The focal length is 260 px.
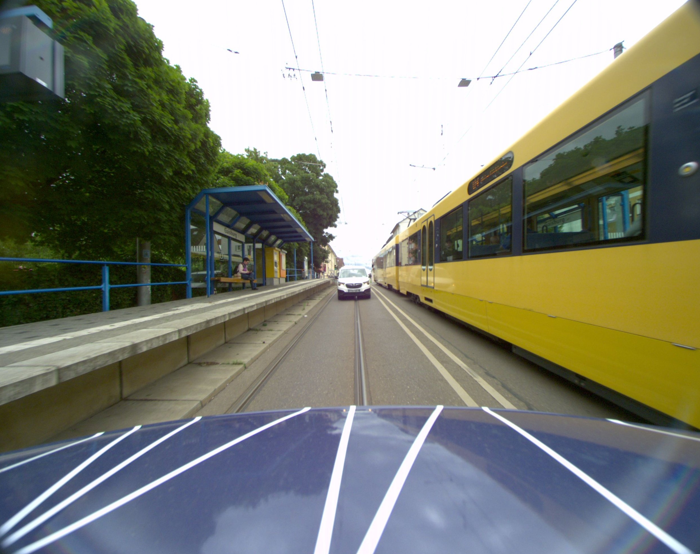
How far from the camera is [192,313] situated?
5.43 metres

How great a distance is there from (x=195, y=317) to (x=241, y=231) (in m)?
6.43

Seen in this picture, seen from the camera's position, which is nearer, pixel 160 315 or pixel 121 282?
pixel 160 315

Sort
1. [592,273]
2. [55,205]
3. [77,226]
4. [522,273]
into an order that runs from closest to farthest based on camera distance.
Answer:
1. [592,273]
2. [522,273]
3. [55,205]
4. [77,226]

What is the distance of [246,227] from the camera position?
36.3 ft

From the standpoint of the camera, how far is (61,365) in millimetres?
2356

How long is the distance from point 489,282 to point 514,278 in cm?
62

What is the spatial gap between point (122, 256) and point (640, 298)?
37.6 ft

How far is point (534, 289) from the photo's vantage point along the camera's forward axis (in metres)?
3.13

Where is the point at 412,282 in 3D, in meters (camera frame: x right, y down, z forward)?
(2.40, 0.23, 9.88)

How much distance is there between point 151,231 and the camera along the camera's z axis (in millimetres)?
6841

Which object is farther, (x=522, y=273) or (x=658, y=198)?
(x=522, y=273)

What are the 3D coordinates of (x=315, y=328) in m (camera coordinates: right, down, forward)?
(-1.04, 1.53, 7.74)

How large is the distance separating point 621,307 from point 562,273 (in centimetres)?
67

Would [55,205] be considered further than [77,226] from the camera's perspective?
No

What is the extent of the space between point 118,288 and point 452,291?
989 centimetres

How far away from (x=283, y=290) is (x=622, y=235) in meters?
10.7

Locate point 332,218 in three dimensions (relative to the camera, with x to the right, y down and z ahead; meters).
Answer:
(-2.17, -7.48, 33.01)

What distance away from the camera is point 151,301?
30.5 feet

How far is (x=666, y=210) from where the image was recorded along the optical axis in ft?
5.81

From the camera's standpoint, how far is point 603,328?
7.30 feet

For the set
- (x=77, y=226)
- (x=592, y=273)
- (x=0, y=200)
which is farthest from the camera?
(x=77, y=226)

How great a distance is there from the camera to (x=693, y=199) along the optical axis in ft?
5.32
